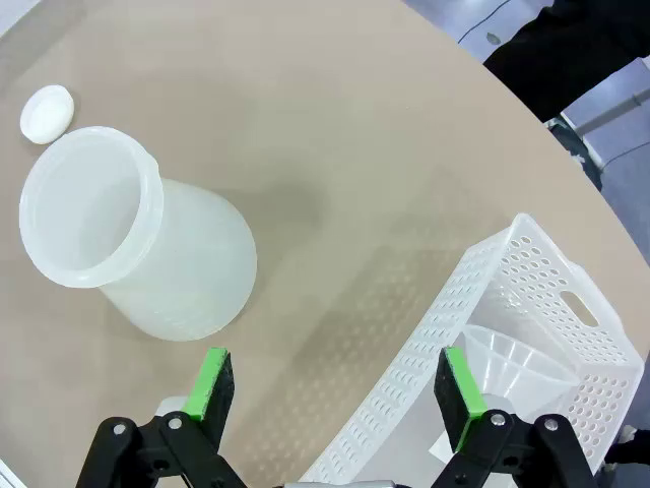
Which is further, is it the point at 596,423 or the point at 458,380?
the point at 596,423

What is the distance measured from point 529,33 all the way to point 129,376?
3.024 feet

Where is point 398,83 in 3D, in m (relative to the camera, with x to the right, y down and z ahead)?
(0.064, -0.147, 0.300)

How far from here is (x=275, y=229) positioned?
26.6cm

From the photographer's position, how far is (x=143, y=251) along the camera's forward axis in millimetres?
95

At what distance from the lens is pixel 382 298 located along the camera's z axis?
0.273 meters

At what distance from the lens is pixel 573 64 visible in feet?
1.933

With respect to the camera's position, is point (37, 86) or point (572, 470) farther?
point (37, 86)

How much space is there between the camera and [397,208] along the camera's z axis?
0.285 metres

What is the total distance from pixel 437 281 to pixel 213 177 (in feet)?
0.626

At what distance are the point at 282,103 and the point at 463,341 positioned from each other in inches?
9.57

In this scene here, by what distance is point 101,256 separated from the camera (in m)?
0.094

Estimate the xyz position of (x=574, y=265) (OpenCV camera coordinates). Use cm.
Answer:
(18.0, 1.2, 22.5)

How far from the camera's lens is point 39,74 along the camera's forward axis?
24.3 cm

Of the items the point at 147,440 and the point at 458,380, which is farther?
the point at 458,380

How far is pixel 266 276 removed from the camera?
26.0cm

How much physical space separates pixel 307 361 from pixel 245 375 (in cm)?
4.6
